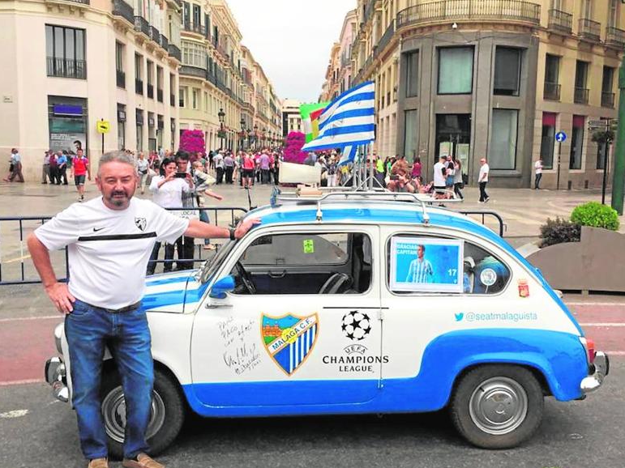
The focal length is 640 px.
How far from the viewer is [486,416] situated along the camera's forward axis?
14.1 ft

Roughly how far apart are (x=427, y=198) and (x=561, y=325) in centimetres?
143

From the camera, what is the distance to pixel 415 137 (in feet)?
114

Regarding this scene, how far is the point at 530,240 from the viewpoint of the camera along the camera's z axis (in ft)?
46.1

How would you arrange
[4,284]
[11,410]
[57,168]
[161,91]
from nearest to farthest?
[11,410]
[4,284]
[57,168]
[161,91]

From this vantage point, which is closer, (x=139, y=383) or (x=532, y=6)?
(x=139, y=383)

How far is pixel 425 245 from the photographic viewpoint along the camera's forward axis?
4.31m

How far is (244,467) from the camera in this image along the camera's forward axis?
405 centimetres

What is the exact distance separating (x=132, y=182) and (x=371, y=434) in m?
2.42

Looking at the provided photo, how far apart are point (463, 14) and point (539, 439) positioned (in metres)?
30.9

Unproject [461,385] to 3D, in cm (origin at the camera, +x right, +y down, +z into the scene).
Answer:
(100, 102, 429)

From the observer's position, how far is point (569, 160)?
36.3m

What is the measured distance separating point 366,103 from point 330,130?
0.85 m

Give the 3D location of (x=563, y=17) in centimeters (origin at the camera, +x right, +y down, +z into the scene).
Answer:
(1348, -1163, 3445)

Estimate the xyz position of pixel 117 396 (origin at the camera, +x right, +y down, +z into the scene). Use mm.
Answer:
(-1261, 1049, 4117)

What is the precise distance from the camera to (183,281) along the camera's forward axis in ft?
15.2

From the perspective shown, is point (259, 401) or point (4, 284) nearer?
point (259, 401)

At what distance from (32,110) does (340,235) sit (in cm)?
3197

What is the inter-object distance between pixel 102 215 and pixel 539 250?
7001mm

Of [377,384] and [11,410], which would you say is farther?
[11,410]

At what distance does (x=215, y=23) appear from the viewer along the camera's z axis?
71.5 metres

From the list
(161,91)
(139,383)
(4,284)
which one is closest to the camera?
(139,383)

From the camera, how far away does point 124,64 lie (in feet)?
127
